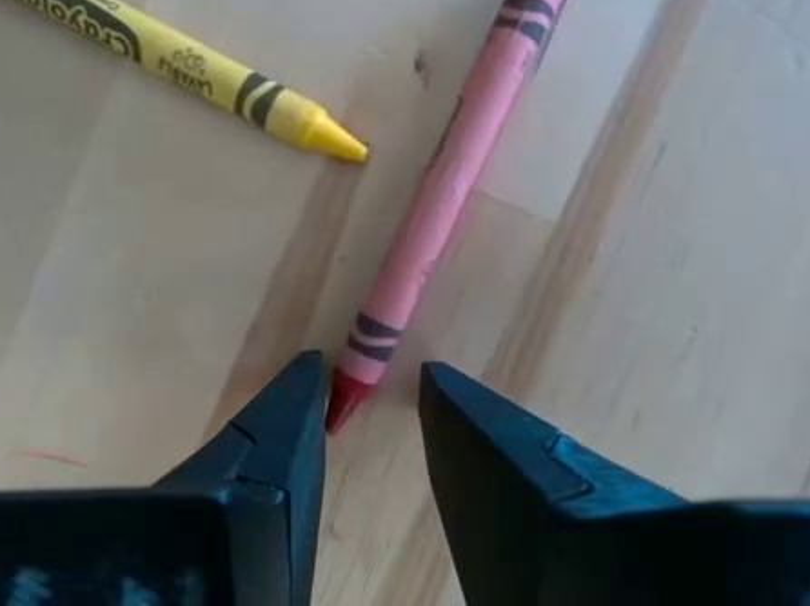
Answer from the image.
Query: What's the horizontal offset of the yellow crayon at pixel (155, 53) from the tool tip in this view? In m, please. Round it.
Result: Left by 0.04 m
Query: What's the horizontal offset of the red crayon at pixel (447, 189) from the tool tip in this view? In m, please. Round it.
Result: Right by 0.01 m
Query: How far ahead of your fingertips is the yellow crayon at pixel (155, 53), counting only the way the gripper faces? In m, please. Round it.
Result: 0.02 m
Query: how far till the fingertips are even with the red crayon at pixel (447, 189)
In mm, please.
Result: 10 mm
